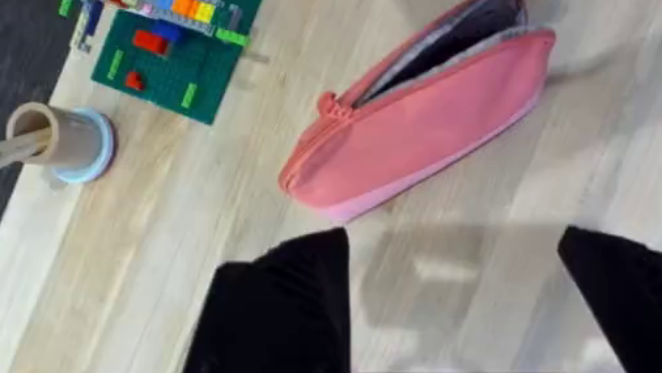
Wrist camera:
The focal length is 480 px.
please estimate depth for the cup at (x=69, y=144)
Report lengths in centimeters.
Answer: 46.5 cm.
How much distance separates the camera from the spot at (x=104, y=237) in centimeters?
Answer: 50.0 cm.
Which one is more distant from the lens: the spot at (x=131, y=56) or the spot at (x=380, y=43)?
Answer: The spot at (x=131, y=56).
